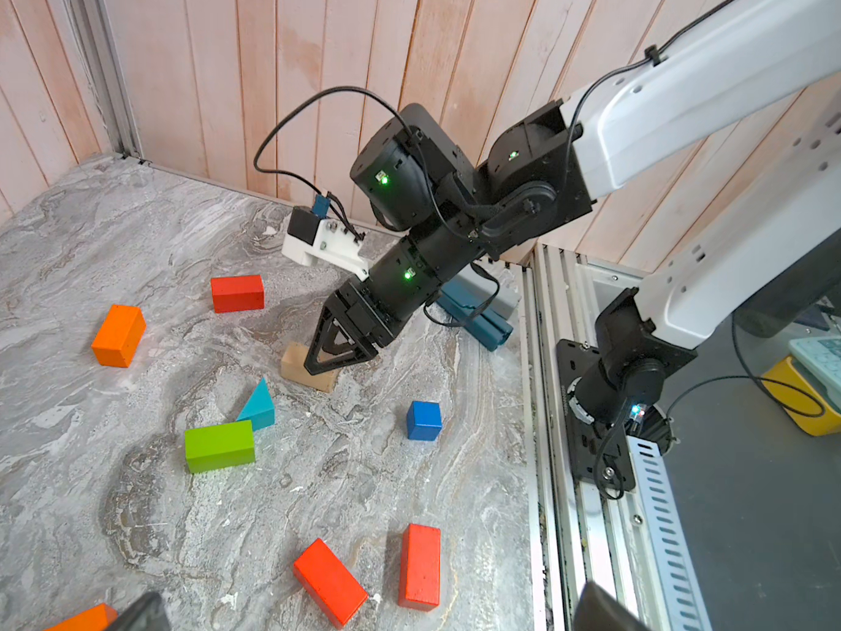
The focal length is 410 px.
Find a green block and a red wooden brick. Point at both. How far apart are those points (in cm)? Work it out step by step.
Green block: pixel (219, 446), depth ~ 37.6 cm
Red wooden brick: pixel (317, 566), depth ~ 33.4 cm
Gap across the image ~ 12.6 cm
Depth gap = 37.6 - 33.4 = 4.2 cm
Total distance = sqrt(gap across the image**2 + depth gap**2) = sqrt(12.6**2 + 4.2**2) = 13.3 cm
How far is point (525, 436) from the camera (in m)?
0.478
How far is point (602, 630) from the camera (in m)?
0.082
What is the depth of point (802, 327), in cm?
70.6
